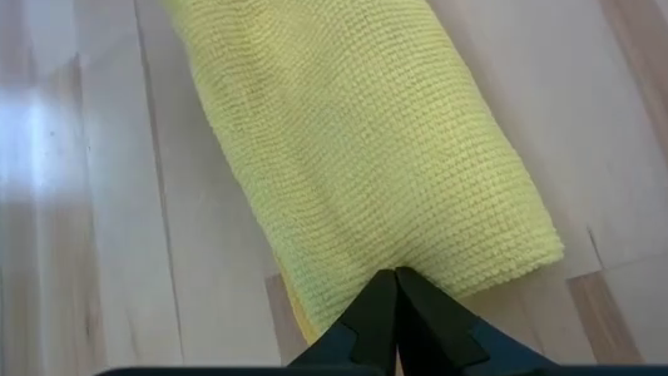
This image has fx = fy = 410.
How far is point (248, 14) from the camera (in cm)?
13.4
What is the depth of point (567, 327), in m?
0.100
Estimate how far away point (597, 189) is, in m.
0.102
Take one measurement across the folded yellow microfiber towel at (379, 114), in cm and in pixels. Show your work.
Physical size ≈ 7.8 cm
Edges: (236, 178), (470, 75)
Apparent size = √((470 - 236)² + (178 - 75)²) = 256 px
